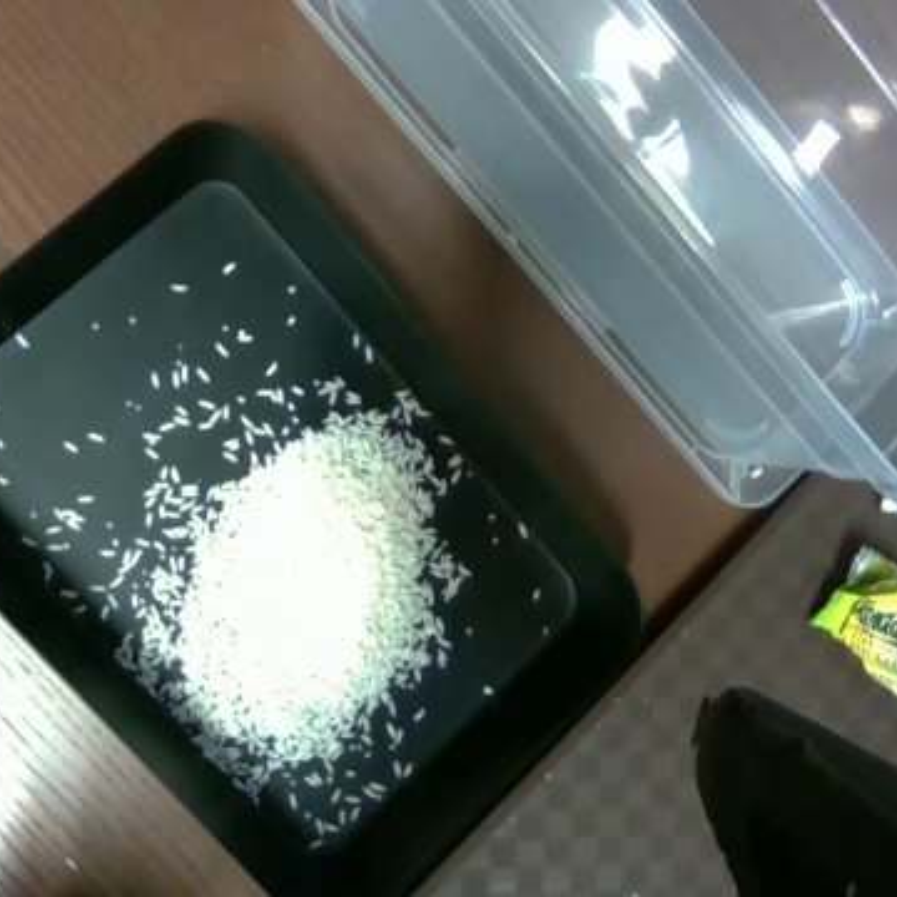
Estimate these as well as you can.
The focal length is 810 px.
How far apart sideways are the gripper tips and the black tray at pixel [26, 374], and in what direction in cm? Number only. Use signs: + is left.
12.2
How much farther forward along the gripper's pointing direction is the black tray at pixel [26, 374] than the fingertips in cm? Number only.
23.5
